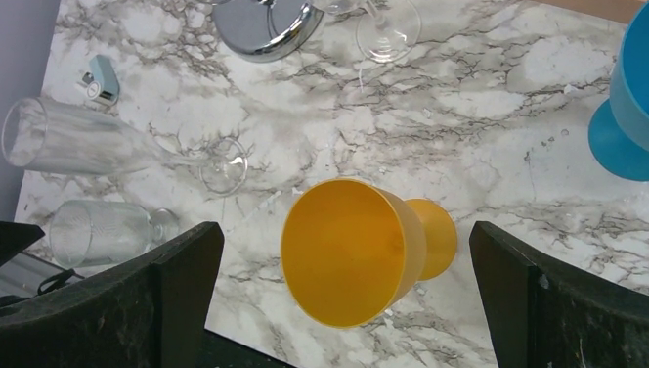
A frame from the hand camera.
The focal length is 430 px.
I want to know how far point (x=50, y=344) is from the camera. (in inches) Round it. 3 inches, roughly.
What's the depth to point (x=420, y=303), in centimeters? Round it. Its depth is about 38 centimeters.
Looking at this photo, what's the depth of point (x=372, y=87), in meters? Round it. I'd estimate 0.42 meters.
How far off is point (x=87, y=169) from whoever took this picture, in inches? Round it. Depth: 14 inches.
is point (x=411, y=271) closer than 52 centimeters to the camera yes
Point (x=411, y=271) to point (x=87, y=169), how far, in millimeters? They're about 275 millimeters apart.
